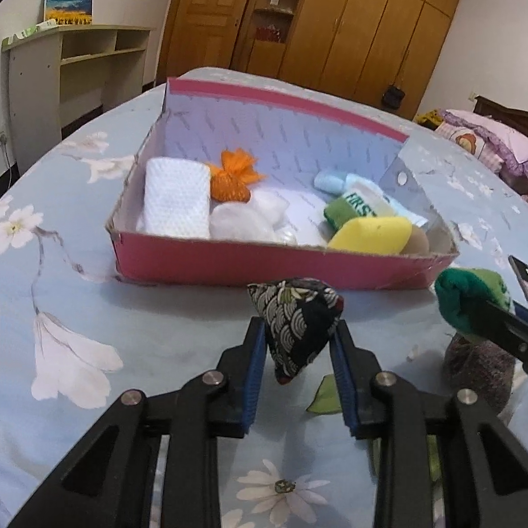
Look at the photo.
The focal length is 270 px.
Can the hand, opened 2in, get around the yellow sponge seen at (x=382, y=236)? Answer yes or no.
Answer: Yes
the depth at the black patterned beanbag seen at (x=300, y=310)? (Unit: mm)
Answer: About 106mm.
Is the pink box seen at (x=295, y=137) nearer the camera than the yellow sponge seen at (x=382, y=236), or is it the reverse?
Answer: Closer: the yellow sponge
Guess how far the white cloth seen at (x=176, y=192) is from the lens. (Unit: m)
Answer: 0.172m.
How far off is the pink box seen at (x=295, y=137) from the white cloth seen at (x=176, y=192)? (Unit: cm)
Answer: Somewhere around 15.8cm.
